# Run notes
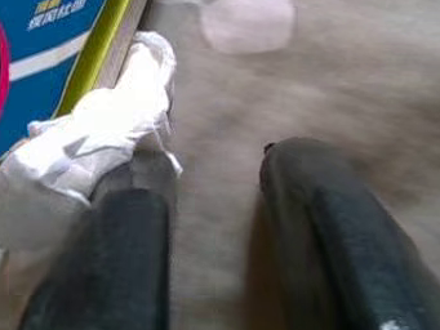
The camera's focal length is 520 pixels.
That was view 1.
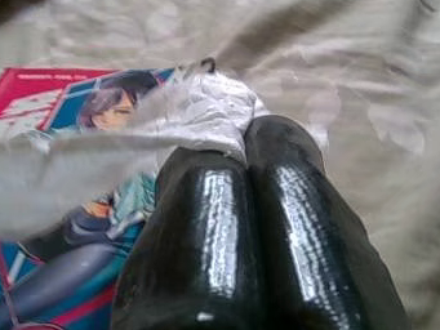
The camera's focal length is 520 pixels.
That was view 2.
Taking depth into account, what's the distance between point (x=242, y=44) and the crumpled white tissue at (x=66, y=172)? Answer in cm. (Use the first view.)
Estimated: 5.0 cm.

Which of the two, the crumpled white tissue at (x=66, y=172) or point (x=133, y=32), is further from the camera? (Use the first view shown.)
Point (x=133, y=32) sits farther back.

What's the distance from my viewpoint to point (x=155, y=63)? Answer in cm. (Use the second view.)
The camera is 34.1 cm from point (x=155, y=63).

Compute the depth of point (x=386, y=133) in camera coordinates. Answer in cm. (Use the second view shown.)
The depth is 28.3 cm.

